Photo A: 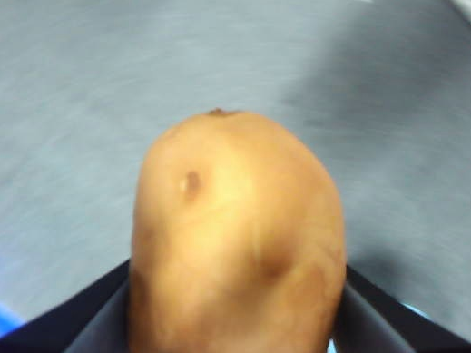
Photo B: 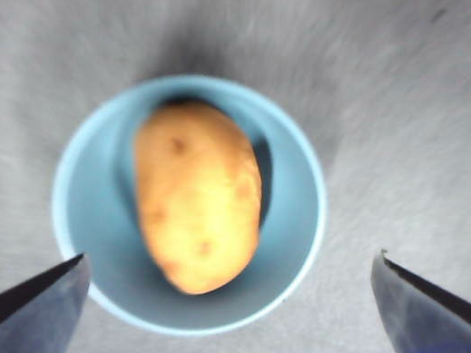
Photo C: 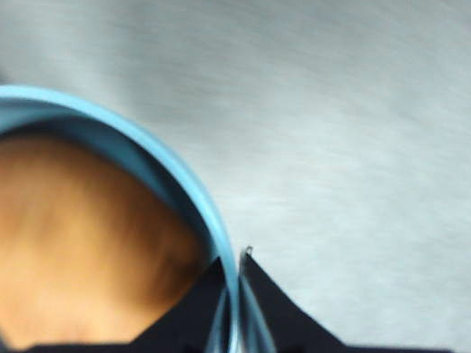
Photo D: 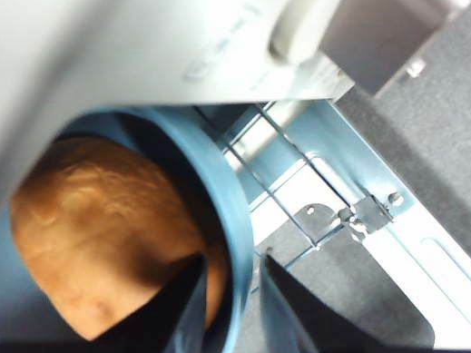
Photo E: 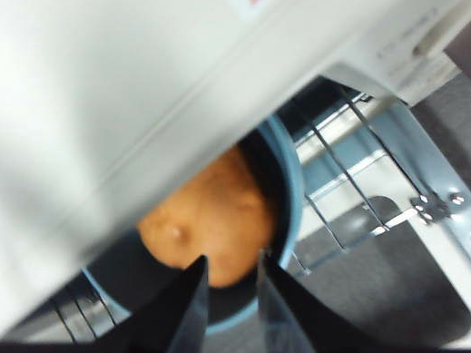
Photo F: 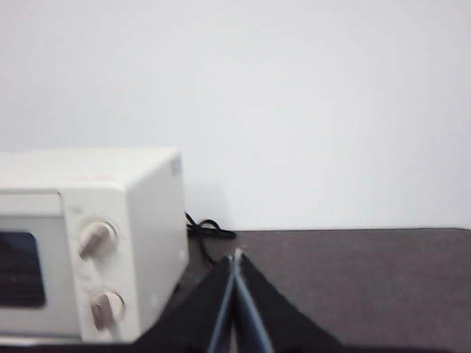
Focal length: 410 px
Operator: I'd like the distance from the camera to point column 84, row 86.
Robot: Its depth is about 758 millimetres.
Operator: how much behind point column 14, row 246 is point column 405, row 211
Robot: 362 millimetres, approximately.
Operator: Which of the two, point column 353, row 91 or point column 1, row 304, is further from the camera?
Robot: Point column 353, row 91, by depth.
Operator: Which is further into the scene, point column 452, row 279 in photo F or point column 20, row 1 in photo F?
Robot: Probably point column 20, row 1 in photo F.
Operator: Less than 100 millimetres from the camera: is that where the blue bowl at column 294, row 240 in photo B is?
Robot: No.
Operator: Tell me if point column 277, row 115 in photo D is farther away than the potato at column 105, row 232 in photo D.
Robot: Yes.
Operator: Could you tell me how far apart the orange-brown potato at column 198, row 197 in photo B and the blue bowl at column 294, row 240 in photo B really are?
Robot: It's about 59 millimetres.
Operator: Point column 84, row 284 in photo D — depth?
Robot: Roughly 116 millimetres.
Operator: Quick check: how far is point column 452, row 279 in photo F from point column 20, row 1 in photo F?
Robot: They're about 841 millimetres apart.
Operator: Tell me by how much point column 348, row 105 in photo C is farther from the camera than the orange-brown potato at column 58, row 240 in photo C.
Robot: Point column 348, row 105 in photo C sits 100 millimetres further back.
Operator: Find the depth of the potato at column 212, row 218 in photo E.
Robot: I'd say 168 millimetres.
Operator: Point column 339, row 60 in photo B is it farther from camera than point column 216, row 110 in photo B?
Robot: Yes.
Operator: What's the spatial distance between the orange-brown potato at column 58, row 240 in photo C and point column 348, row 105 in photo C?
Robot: That's roughly 158 millimetres.
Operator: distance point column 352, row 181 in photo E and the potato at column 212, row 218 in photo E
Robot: Best guess: 100 millimetres.
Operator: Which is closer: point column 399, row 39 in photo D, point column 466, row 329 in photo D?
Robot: The closer one is point column 399, row 39 in photo D.
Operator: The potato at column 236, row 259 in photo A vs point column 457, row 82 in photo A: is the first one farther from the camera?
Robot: No.
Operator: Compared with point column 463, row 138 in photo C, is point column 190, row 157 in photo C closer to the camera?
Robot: No.
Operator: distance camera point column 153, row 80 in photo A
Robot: 295 millimetres.
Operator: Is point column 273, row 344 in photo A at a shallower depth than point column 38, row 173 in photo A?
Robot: Yes.
